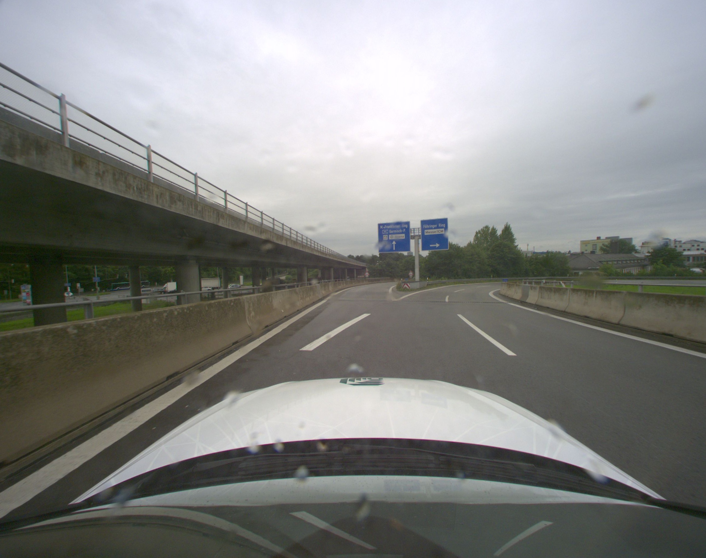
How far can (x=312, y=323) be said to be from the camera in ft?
29.5

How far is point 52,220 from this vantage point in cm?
829

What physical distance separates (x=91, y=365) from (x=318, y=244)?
35.6 m

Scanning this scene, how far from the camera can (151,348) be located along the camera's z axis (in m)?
3.80

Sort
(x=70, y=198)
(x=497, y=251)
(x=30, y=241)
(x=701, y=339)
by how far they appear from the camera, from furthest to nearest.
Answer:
(x=497, y=251) > (x=30, y=241) > (x=70, y=198) > (x=701, y=339)

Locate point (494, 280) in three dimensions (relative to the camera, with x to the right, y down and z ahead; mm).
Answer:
(28517, 562, 55242)

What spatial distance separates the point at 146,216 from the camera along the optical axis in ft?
31.7

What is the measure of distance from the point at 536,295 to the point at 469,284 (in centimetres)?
3166

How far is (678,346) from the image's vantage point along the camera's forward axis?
576cm

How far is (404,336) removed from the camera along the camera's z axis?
6.86m

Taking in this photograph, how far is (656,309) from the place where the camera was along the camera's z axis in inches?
274

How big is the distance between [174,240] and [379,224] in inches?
1135

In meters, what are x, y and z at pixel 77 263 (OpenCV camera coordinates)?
(-24.85, -1.22, 23.38)

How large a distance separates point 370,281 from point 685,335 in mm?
52027

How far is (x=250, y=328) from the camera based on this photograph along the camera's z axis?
696cm

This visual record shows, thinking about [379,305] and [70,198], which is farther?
[379,305]

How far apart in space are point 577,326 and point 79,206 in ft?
51.3

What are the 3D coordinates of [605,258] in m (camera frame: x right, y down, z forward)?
(73.77, -5.46, 78.68)

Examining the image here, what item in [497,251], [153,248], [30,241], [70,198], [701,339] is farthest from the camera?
[497,251]

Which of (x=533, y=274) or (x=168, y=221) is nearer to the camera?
(x=168, y=221)

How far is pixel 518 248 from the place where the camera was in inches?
2681

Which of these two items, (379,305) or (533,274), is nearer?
(379,305)

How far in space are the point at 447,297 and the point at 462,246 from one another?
37.8m
